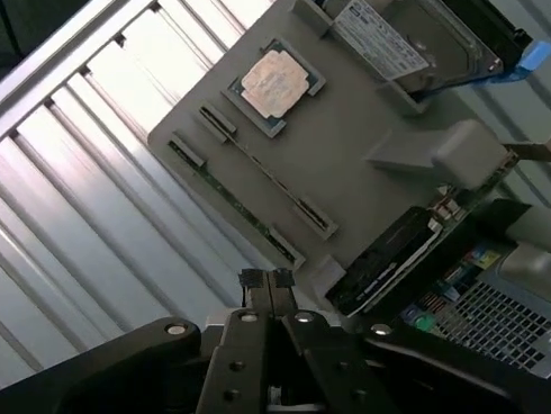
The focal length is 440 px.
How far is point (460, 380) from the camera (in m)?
0.085
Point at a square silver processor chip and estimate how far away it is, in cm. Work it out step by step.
Pixel: (276, 84)
Endpoints: (253, 106), (297, 62)
Span in pixels = √((297 - 253)² + (106 - 62)²) = 62 px
True span ≈ 4.9 cm
Depth = focal length · true span / span in pixels = 440 · 4.9 / 62 = 34.8 cm
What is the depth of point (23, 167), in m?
0.368
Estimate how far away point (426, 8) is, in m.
0.223
